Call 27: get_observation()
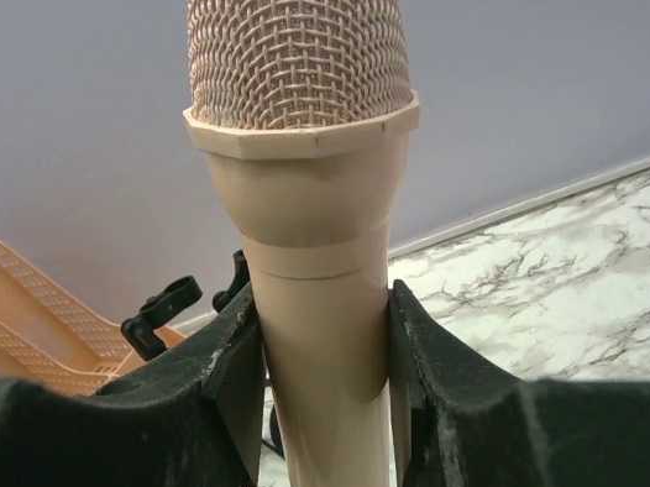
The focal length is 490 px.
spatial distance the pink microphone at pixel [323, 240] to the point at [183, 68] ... 54.0 cm.
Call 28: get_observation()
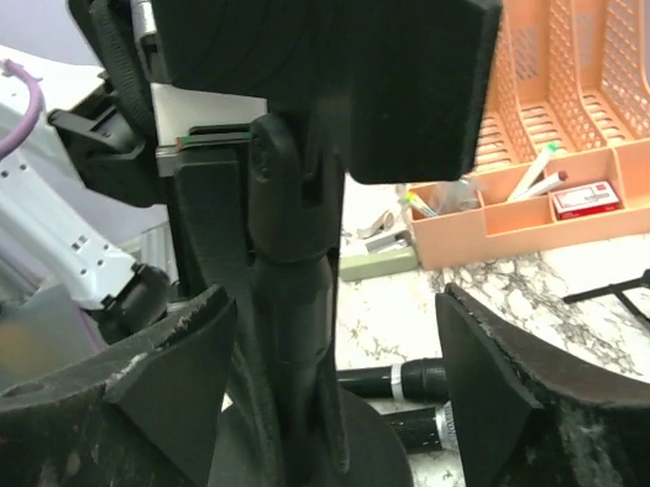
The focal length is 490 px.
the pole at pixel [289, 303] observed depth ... 14.0 cm.
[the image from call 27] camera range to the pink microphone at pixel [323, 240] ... 9.8 cm.
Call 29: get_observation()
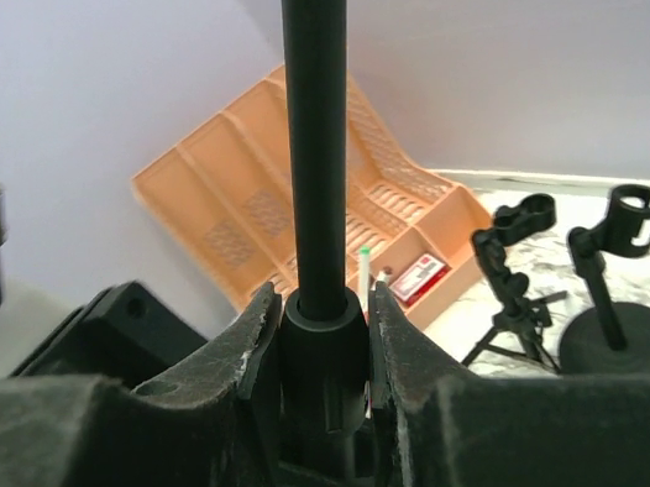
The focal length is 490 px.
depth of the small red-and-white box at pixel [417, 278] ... 60.7 cm.
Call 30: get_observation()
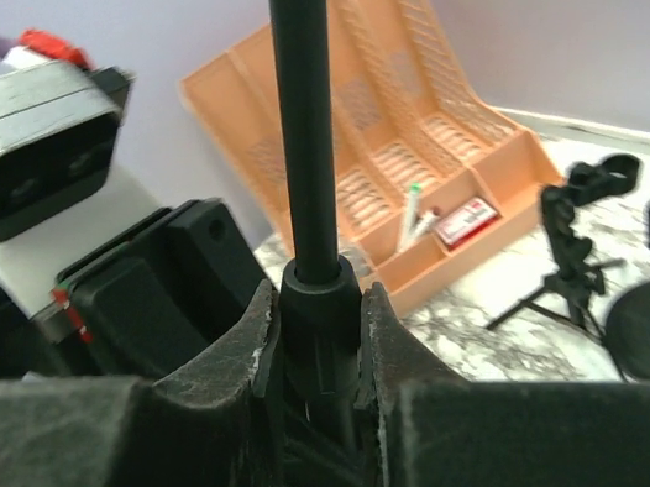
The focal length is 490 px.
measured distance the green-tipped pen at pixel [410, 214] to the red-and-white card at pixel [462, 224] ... 6.8 cm.
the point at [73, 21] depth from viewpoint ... 60.6 cm.
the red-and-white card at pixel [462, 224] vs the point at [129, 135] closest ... The red-and-white card at pixel [462, 224].
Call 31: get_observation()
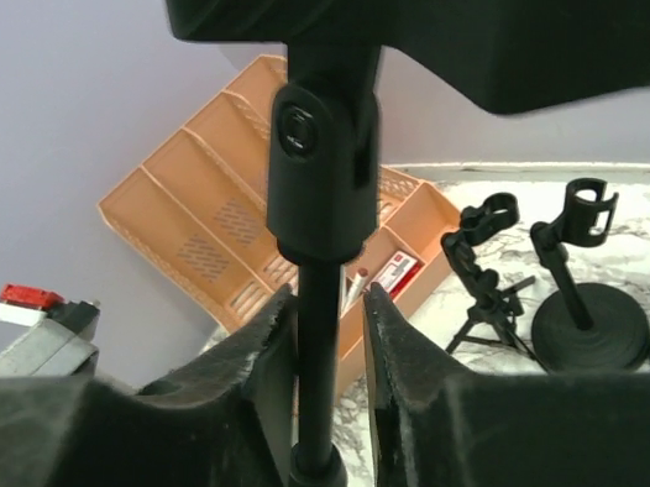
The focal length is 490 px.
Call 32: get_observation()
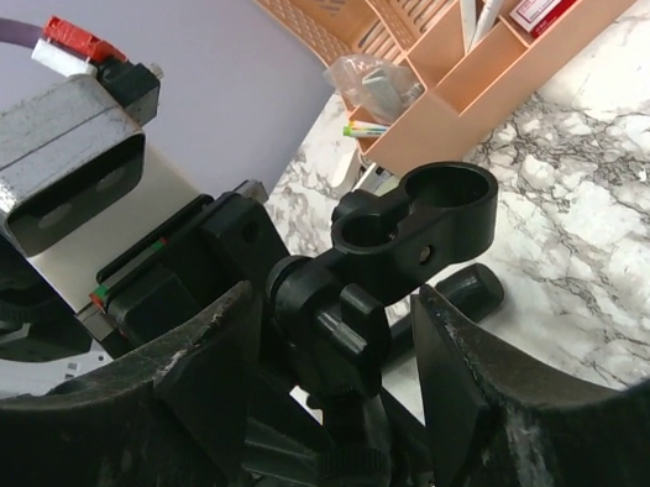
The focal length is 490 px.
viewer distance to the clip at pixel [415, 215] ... 13.4 cm.
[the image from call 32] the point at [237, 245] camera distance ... 16.7 cm.
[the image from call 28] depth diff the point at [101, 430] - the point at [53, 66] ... -24.9 cm.
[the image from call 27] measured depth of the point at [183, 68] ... 57.0 cm.
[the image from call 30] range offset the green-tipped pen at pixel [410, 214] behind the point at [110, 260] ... 40.2 cm.
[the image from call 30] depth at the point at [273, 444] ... 7.6 cm.
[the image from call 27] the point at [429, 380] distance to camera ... 7.5 cm.
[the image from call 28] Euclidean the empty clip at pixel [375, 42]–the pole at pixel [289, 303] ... 8.4 cm.
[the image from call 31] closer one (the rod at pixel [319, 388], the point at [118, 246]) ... The rod at pixel [319, 388].
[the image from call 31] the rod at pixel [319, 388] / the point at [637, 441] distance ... 11.4 cm.
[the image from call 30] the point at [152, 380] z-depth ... 14.8 cm.
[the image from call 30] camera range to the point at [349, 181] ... 80.0 cm.
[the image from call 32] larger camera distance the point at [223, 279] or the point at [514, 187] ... The point at [514, 187].
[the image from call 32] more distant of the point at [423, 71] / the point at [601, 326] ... The point at [423, 71].
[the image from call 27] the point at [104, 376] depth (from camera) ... 61.0 cm.
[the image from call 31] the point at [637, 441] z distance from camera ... 3.0 cm.
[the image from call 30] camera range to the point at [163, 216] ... 17.7 cm.
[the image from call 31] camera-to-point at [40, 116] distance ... 66.6 cm.
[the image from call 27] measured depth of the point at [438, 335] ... 9.7 cm.
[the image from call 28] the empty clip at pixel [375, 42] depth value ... 7.5 cm.
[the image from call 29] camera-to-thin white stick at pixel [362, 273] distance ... 58.7 cm.
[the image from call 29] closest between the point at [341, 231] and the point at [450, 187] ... The point at [341, 231].
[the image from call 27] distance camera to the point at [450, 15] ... 50.1 cm.
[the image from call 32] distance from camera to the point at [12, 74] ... 60.7 cm.
